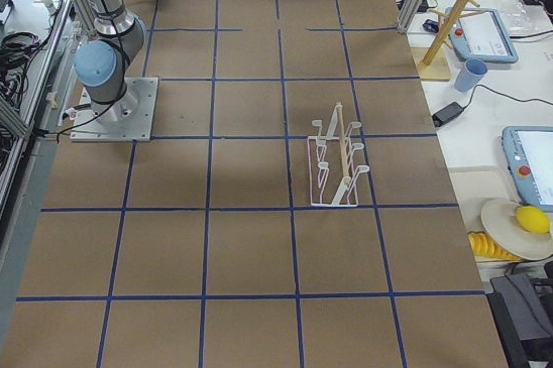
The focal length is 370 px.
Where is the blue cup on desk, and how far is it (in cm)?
(473, 70), 130.8 cm
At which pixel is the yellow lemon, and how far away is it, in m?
(532, 218), 1.042 m
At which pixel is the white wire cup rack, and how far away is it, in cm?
(334, 171), 111.5 cm
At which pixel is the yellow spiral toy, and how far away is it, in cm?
(481, 245), 104.2 cm
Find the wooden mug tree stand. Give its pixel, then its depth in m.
(432, 62), 1.410 m
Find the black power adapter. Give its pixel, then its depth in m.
(454, 109), 1.304 m
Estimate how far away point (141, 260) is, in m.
0.992
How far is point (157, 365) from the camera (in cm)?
87.2
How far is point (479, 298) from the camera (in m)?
0.934
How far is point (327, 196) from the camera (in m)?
1.076
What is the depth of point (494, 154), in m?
1.227
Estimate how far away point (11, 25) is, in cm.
239.5
